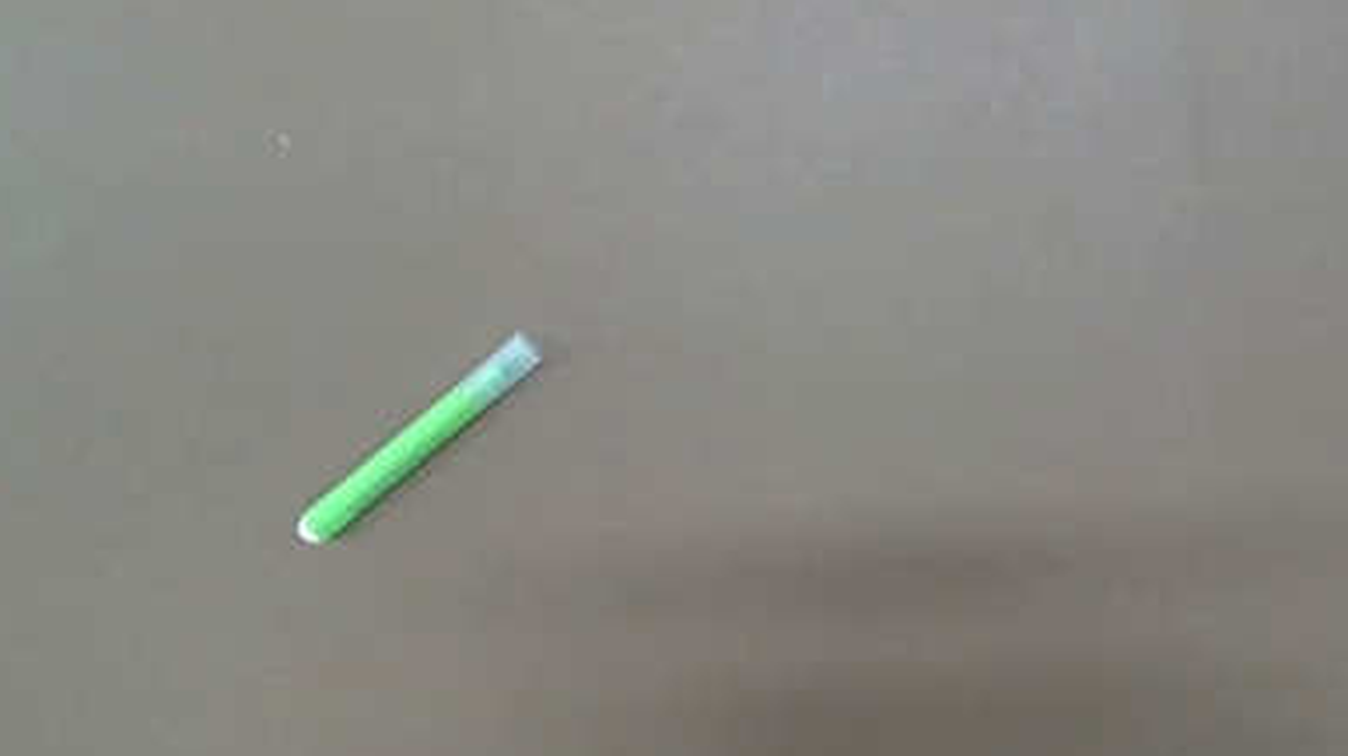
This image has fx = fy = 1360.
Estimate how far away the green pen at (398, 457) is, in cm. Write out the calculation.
True span ≈ 13.2 cm
Edges: (306, 536), (533, 344)
Span in the image = √((533 - 306)² + (536 - 344)²) = 297 px
Distance from the camera = focal length · true span / span in the image = 1360 · 13.2 / 297 = 60.4 cm
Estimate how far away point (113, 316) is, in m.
0.60
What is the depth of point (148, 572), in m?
0.60
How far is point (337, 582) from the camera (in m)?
0.60
